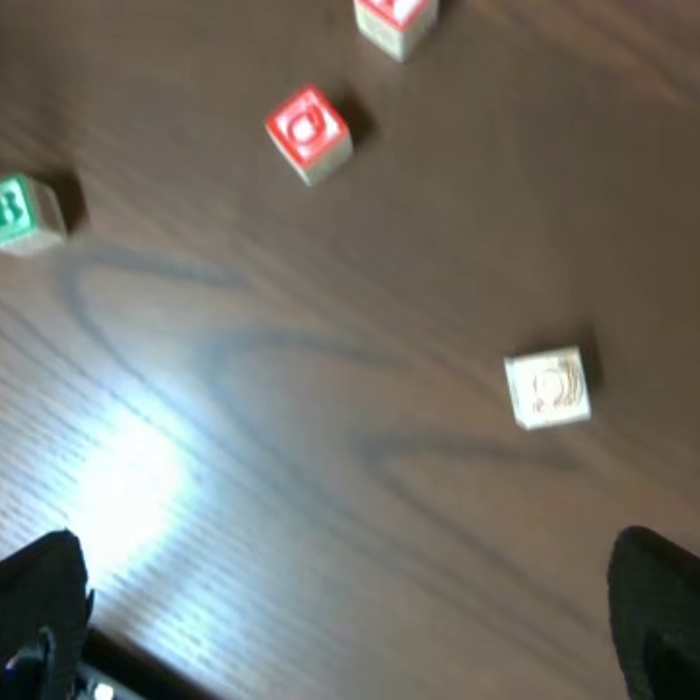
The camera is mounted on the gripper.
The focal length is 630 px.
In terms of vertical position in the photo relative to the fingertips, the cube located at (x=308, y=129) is further up.
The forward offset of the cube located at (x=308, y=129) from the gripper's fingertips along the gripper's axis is 24 cm.
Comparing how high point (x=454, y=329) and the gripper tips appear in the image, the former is higher.
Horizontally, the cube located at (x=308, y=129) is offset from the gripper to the left.
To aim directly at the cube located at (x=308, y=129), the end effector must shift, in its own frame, up.
